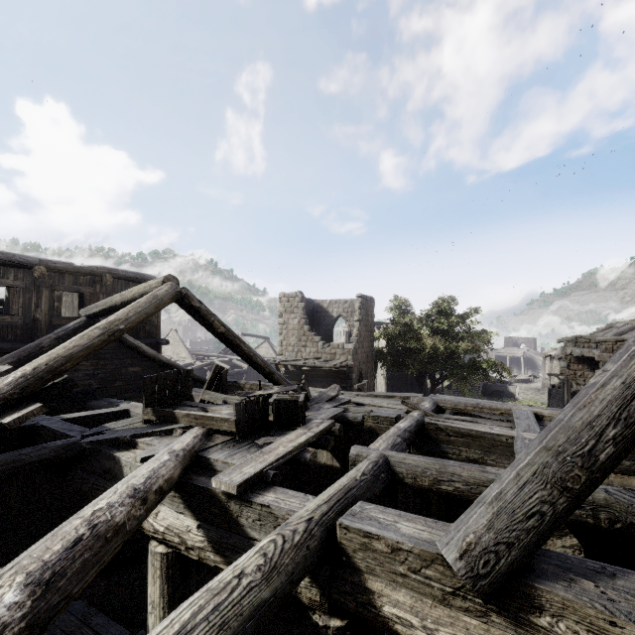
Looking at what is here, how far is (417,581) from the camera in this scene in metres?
2.56

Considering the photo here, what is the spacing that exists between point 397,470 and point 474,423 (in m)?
3.48

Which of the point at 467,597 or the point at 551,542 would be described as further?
the point at 551,542

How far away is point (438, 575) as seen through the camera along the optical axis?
248 centimetres

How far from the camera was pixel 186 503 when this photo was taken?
12.7 feet

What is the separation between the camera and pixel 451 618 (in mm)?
2393

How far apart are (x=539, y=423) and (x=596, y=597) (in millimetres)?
5541

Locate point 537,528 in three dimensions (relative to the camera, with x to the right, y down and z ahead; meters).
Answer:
(1.50, 1.44, 2.16)

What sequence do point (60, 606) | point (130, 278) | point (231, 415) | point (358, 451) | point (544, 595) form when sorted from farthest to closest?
point (130, 278), point (231, 415), point (358, 451), point (544, 595), point (60, 606)

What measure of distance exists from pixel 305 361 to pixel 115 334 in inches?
617

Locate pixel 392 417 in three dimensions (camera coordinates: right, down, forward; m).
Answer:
(1.59, 2.12, 6.75)

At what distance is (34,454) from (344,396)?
713 centimetres

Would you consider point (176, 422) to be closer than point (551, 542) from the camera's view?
No

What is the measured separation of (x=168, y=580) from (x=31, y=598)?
9.36 ft

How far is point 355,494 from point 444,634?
1364 millimetres

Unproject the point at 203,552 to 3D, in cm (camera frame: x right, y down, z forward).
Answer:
(-130, 268, 362)

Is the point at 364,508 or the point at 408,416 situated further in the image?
the point at 408,416

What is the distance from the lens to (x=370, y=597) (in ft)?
8.85

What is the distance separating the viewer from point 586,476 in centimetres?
220

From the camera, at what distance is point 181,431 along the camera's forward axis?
525cm

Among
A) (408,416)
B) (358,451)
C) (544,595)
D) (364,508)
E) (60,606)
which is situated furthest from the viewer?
(408,416)

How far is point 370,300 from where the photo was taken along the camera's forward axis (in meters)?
26.4

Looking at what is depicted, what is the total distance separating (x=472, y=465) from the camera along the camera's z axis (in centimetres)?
399
